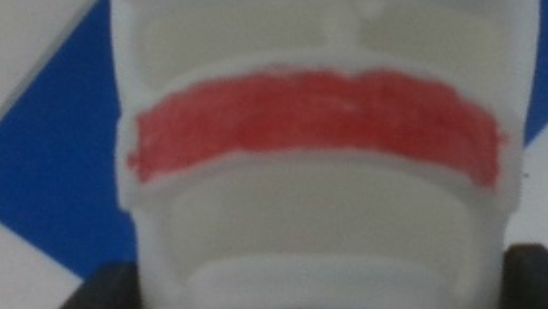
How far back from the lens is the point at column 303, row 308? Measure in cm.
8.3 cm

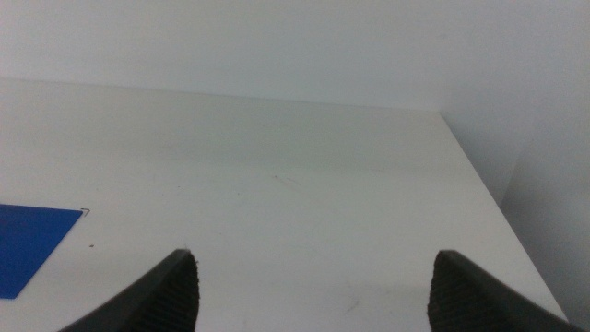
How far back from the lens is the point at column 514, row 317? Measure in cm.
8.1 cm

